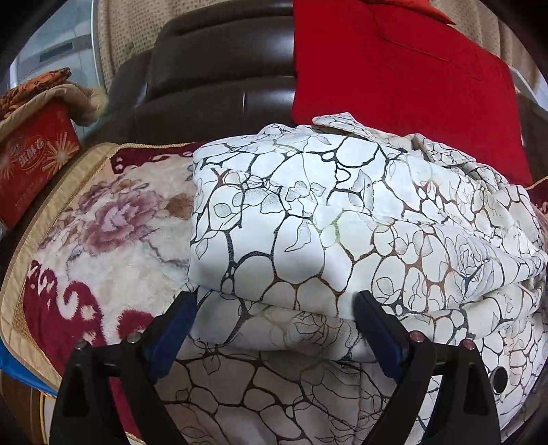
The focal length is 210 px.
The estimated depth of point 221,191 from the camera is 13.2 centimeters.
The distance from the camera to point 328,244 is 11.3 centimeters.
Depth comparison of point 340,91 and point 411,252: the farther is point 340,91.
